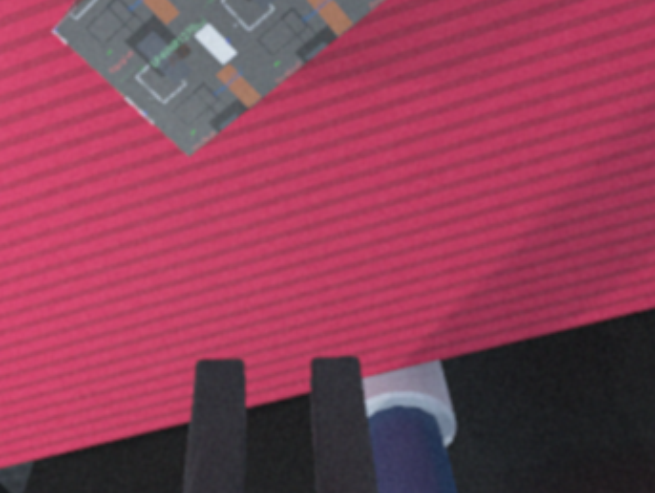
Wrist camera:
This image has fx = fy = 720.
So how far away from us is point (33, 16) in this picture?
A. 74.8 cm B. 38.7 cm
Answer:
B
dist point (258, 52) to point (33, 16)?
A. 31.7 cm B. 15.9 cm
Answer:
B
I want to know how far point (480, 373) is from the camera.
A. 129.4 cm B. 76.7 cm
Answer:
B
